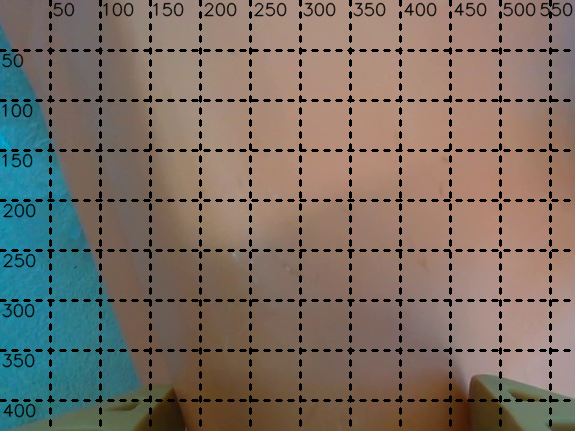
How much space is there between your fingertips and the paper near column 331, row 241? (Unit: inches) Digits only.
1.6

